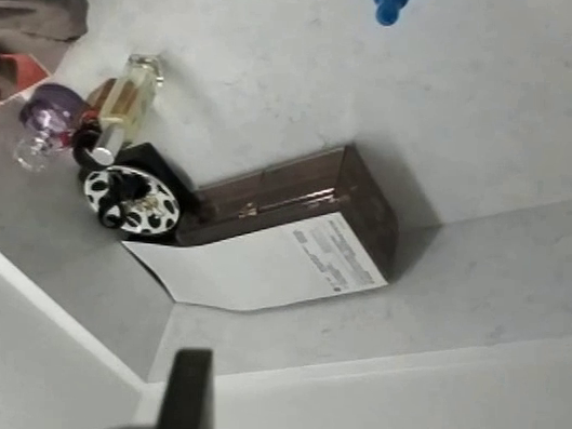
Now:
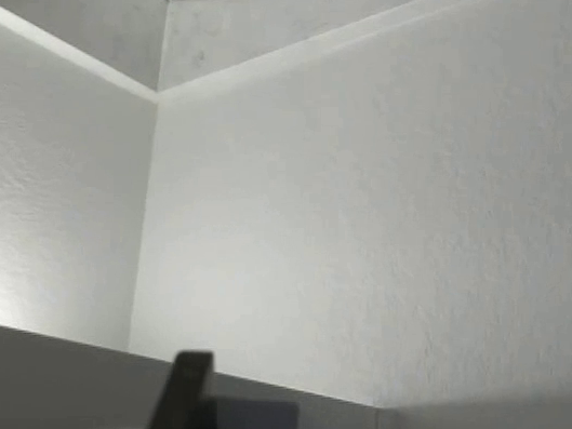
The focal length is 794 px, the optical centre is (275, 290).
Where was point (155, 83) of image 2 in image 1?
[146, 374]
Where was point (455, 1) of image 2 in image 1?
[446, 362]
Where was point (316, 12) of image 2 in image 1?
[316, 344]
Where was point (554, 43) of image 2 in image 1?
[535, 418]
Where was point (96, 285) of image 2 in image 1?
out of view
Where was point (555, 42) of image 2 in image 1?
[536, 417]
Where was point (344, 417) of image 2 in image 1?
out of view
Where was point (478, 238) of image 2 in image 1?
out of view
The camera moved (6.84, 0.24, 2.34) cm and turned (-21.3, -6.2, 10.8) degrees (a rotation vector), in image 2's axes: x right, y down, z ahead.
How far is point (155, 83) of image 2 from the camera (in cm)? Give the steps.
Same point in image 1: (146, 374)
Lens distortion: small
Without the rotation = (146, 374) rotated by (21.3, 6.2, -10.8) degrees = (221, 91)
Disparity in x = 221 - 155 = 66 px
Pixels from centre = 221 - 275 = -54 px
Depth = (focal length · move right - pixels from centre · move ahead) / disparity = (794 · 6.84 - (-54) · 2.34) / 66 = (5430.96 - (-126.36)) / 66 = 5557.32 / 66 = 84.2 cm
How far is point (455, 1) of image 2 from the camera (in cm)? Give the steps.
Same point in image 1: (446, 362)
Lens distortion: small
Without the rotation = (446, 362) rotated by (21.3, 6.2, -10.8) degrees = (531, 14)
Disparity in x = 531 - 455 = 76 px
Pixels from centre = 531 - 275 = 256 px
Depth = (focal length · move right - pixels from centre · move ahead) / disparity = (794 · 6.84 - 256 · 2.34) / 76 = (5430.96 - 599.04) / 76 = 4831.92 / 76 = 63.6 cm
